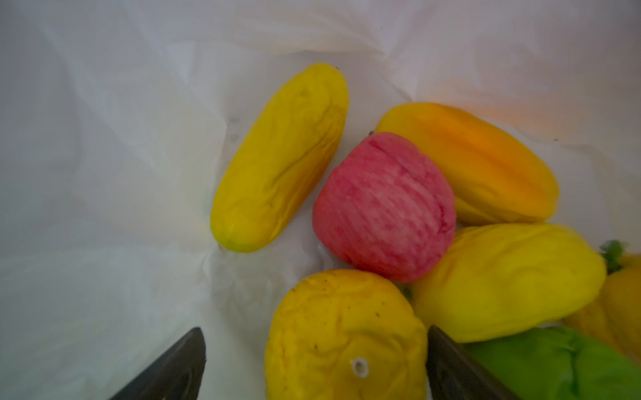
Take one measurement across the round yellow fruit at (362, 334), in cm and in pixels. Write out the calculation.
Physical size ≈ 5.7 cm
Opposite edges: (269, 334), (427, 334)
Size in the image = 427 − 269 = 158 px
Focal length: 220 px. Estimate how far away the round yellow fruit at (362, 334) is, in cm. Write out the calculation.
Depth = focal length × physical size ÷ size in the image = 220 × 5.7 ÷ 158 = 7.9 cm
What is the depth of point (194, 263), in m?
0.131
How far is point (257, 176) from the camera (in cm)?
10.7
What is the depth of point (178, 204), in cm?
13.8
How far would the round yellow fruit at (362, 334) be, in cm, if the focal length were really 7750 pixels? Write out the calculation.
Depth = focal length × physical size ÷ size in the image = 7750 × 5.7 ÷ 158 = 279.6 cm
